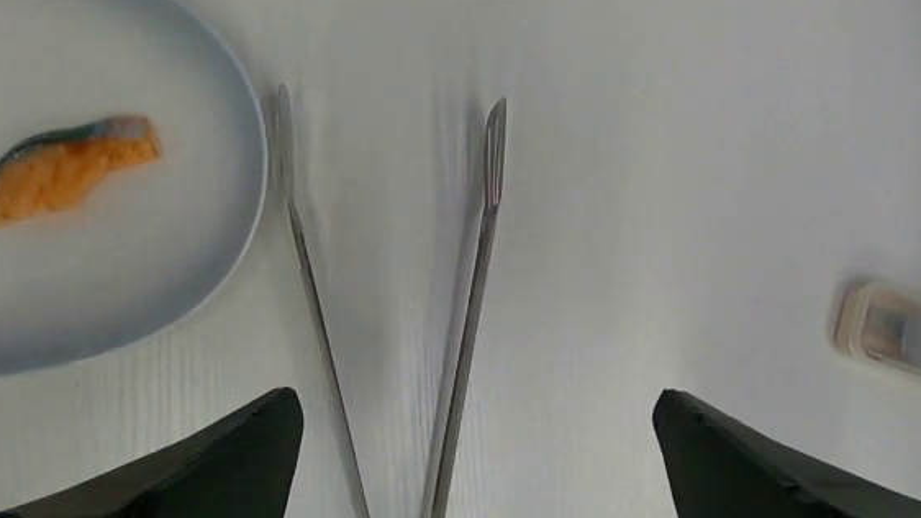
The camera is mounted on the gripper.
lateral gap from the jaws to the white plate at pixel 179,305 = Left 13.6 cm
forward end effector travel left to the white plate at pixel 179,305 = 10.6 cm
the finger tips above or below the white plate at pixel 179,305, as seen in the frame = Below
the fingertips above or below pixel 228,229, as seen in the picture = Below
